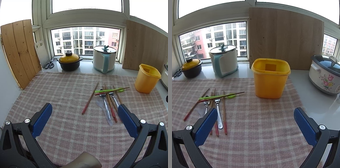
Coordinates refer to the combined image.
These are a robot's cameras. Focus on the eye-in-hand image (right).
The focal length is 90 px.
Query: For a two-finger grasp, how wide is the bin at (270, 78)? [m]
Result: About 0.121 m
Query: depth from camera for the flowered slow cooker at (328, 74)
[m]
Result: About 0.336 m
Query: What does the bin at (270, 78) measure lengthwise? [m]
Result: About 0.172 m
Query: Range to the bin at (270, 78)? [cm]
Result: About 31.3 cm
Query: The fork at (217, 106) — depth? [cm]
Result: About 34.2 cm
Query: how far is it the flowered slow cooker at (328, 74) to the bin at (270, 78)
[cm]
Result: About 30.1 cm
